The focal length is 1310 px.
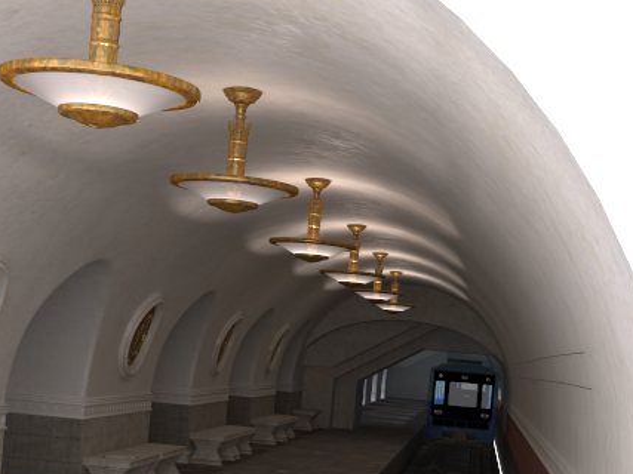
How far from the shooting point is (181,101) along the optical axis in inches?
267

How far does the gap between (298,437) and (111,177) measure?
19183mm

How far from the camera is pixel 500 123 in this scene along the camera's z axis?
6.57 metres

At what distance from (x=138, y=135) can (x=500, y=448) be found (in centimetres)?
3339

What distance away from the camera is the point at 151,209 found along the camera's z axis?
47.2ft

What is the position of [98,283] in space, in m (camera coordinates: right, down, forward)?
(-2.55, 0.55, 15.47)

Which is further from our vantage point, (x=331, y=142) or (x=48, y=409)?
(x=48, y=409)

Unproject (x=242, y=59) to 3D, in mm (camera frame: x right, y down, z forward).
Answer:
(-513, -1221, 9312)

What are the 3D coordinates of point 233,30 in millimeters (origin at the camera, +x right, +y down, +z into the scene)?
(-520, -1292, 8456)

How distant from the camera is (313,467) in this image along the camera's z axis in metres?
23.1

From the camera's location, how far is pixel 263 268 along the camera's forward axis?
872 inches

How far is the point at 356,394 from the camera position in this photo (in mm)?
36778

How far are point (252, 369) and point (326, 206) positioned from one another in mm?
10687

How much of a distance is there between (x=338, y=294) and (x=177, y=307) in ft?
43.3

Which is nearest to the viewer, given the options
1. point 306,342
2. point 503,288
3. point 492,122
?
point 492,122

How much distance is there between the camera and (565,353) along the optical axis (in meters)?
10.4

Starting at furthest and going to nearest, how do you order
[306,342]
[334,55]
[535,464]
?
1. [306,342]
2. [535,464]
3. [334,55]

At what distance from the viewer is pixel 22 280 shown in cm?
1275

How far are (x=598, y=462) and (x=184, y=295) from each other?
36.7ft

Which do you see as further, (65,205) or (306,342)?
(306,342)

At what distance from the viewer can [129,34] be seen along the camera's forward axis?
869 centimetres

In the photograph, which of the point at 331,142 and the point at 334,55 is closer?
the point at 334,55

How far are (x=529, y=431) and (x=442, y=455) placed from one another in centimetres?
2396
